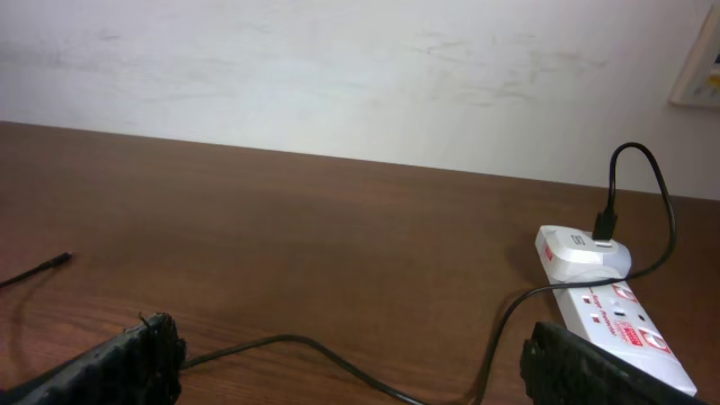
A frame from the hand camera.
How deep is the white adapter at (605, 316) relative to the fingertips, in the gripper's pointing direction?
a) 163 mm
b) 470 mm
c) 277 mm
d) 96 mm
a
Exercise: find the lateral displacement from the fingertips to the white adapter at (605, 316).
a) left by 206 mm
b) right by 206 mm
b
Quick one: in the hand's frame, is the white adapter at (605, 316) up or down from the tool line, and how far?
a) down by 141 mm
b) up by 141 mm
a
